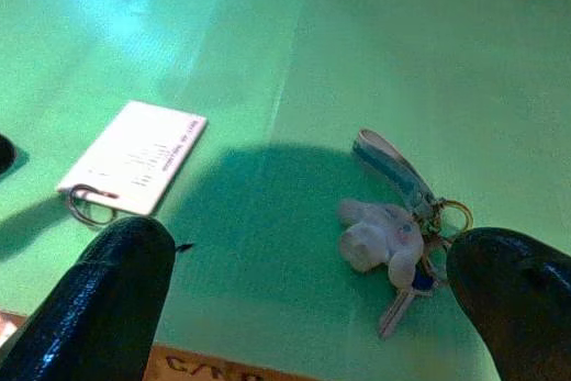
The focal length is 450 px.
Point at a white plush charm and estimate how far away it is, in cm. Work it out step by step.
Pixel: (383, 236)
Edge pixels: (347, 229), (420, 255)
Size in the image = sqrt((420 - 347)**2 + (255 - 229)**2) = 77 px
Physical size ~ 3.7 cm
Depth = focal length * physical size / size in the image = 450 * 3.7 / 77 = 21.6 cm
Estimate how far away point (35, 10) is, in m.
0.348
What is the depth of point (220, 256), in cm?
23.1
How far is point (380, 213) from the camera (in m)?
0.227
